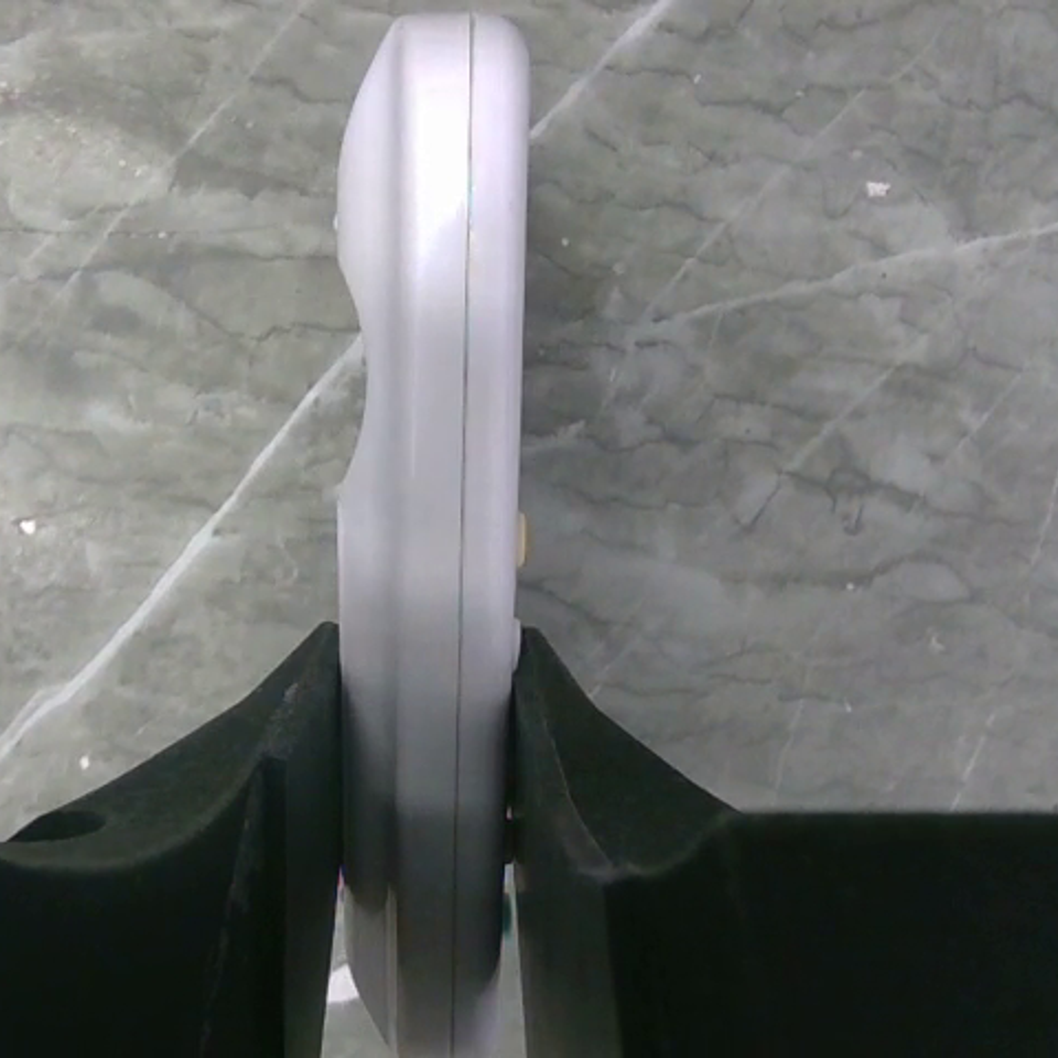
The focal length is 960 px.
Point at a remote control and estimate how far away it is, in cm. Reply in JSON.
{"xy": [435, 397], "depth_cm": 10.3}
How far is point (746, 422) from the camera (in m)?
0.174
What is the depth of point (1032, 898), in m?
0.032
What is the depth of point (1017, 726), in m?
0.200
